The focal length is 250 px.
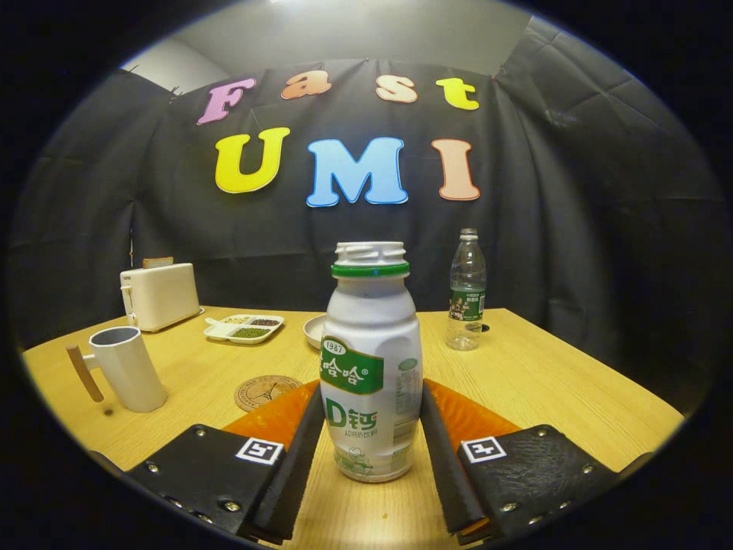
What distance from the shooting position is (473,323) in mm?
387

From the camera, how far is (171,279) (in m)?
0.504

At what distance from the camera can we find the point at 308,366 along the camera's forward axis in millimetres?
334

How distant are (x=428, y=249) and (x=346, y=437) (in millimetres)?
772

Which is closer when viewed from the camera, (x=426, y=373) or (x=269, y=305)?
(x=426, y=373)

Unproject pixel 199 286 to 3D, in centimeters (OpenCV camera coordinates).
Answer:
(-66.0, 4.3, 83.3)

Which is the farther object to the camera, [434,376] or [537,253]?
[537,253]

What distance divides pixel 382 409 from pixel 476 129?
1084 mm

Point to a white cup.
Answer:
(128, 366)

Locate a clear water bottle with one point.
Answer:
[466, 290]

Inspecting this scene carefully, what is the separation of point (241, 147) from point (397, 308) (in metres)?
1.008

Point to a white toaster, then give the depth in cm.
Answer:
[162,293], 46.5 cm

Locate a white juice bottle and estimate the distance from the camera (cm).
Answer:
(372, 366), 10.1 cm

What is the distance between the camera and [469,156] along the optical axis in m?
0.783

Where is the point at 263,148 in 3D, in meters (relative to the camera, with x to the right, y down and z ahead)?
(-0.387, -0.543, 0.764)

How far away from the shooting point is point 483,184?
2.596 ft

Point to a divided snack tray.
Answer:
(245, 327)

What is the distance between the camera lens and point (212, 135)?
74.7 cm

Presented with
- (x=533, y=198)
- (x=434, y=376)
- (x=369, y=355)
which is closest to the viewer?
(x=369, y=355)

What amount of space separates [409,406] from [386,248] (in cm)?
9.1

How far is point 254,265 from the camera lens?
2.678 ft

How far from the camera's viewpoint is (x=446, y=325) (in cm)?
54.3

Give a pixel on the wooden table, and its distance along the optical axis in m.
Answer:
(552, 382), 0.239 m
